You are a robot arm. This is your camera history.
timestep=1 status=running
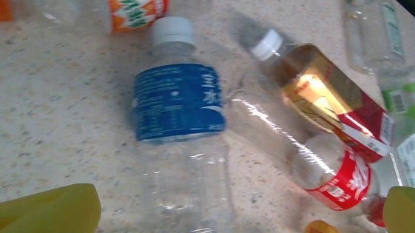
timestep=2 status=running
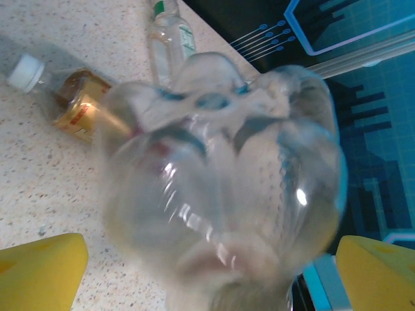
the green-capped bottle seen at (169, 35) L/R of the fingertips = left
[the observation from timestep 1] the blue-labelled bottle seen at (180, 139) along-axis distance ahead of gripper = 0.083 metres
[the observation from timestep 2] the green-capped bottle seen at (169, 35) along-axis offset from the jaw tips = 0.350 metres
